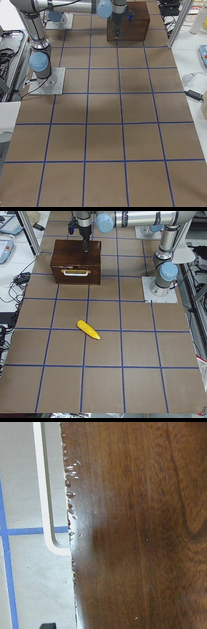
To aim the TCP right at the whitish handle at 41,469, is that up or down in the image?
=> The answer is up.
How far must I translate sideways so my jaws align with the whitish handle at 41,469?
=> Just about 8.8 cm to the left.
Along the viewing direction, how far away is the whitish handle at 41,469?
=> 26.9 cm.
